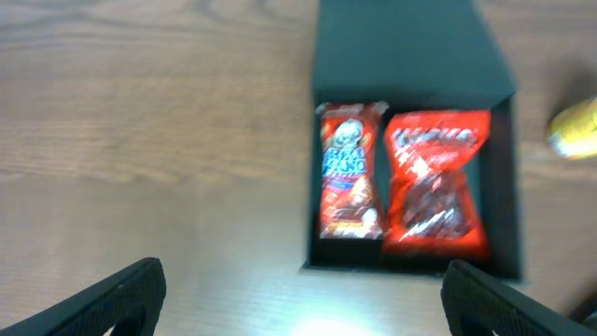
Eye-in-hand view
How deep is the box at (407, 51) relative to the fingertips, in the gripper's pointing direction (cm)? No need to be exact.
29

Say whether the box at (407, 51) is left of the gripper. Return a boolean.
false

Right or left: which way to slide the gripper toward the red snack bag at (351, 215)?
right

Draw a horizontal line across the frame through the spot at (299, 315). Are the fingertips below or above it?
above

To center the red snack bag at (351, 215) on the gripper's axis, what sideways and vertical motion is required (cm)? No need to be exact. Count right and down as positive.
[5, 11]

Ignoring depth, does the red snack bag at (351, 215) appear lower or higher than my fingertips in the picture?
higher

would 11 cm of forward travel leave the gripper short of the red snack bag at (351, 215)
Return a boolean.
true

